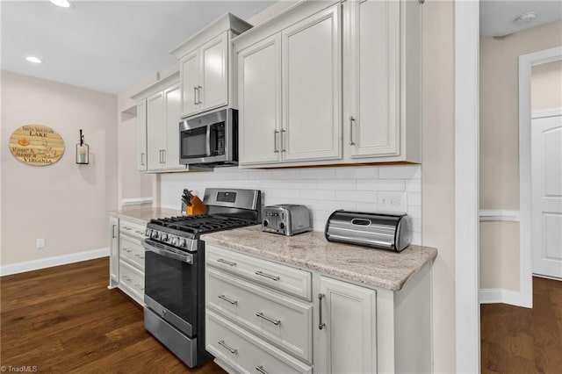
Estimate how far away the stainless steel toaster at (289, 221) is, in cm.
189.9
